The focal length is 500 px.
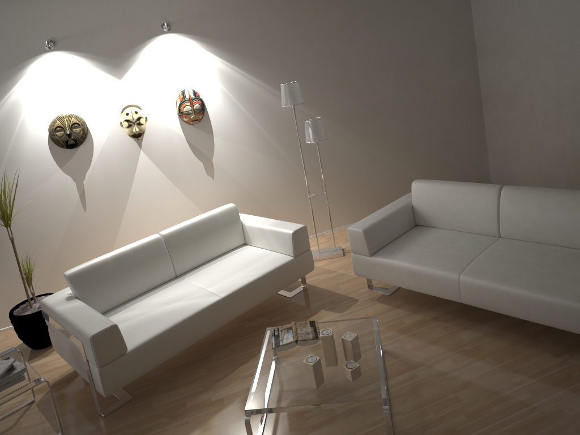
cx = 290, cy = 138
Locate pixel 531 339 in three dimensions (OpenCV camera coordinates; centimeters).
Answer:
(145, 121, 297)

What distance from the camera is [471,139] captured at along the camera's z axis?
575 cm

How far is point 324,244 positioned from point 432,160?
164 centimetres

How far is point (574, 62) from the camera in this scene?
4.47 m

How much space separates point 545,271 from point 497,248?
0.42 meters

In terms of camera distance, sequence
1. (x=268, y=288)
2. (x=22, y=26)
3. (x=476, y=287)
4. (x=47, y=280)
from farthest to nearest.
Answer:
(x=47, y=280) → (x=22, y=26) → (x=268, y=288) → (x=476, y=287)

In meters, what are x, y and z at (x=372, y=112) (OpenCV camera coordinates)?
(0.89, -0.27, 5.31)

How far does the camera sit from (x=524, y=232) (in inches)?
132

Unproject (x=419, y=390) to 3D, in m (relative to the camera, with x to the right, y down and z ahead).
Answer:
(0.71, 1.38, 2.71)

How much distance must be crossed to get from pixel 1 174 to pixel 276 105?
252 cm

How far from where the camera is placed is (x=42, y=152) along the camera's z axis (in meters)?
4.32

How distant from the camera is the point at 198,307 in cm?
329

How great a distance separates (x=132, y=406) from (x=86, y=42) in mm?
2927

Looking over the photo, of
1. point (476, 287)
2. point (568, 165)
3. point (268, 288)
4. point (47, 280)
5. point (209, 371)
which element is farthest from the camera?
point (568, 165)

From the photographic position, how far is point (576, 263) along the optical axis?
9.71 feet

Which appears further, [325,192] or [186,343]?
[325,192]

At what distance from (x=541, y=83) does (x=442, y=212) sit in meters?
2.01

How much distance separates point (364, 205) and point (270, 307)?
186cm

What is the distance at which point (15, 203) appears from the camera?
4295mm

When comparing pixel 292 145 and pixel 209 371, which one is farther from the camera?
pixel 292 145

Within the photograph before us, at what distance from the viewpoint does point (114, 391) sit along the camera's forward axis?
9.38 feet

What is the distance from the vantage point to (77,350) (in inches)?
119

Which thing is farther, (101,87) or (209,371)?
(101,87)
